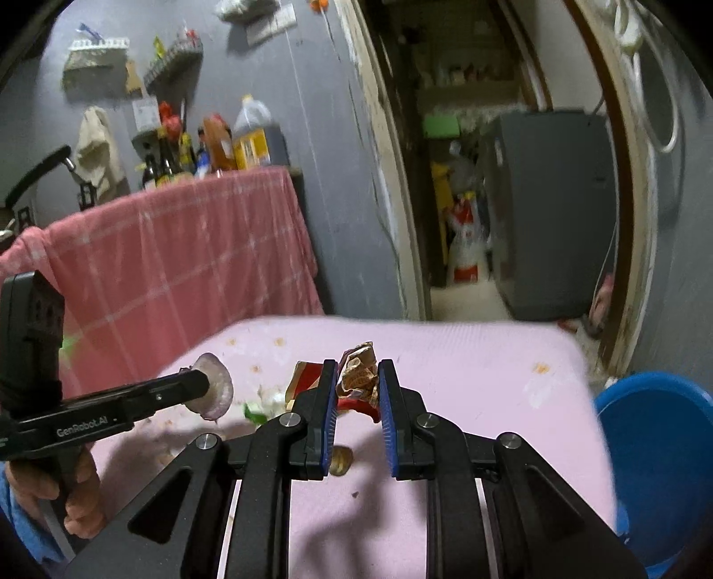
Input: What depth would a depth sensor at the camera report for the crumpled red-and-gold foil wrapper located at column 358, row 379?
A: 241 mm B: 115 mm C: 55 mm D: 502 mm
Output: B
Input: Range to the spot at column 178, row 183?
A: 1115 mm B: 505 mm C: 339 mm D: 750 mm
Output: C
Input: which is nearer, the spot at column 122, row 295 or the spot at column 538, row 283
A: the spot at column 538, row 283 B: the spot at column 122, row 295
Output: B
Input: Answer this for the image: the spot at column 318, row 233 closer to the camera than the spot at column 172, row 450?
A: Yes B: No
Output: B
